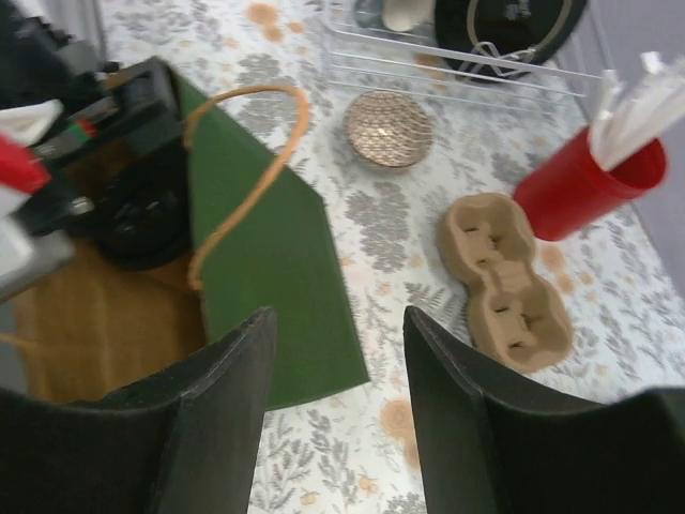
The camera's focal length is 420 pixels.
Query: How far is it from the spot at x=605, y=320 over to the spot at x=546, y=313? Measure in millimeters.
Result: About 151 millimeters.
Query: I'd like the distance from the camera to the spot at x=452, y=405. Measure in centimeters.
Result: That's 8.3 centimeters.
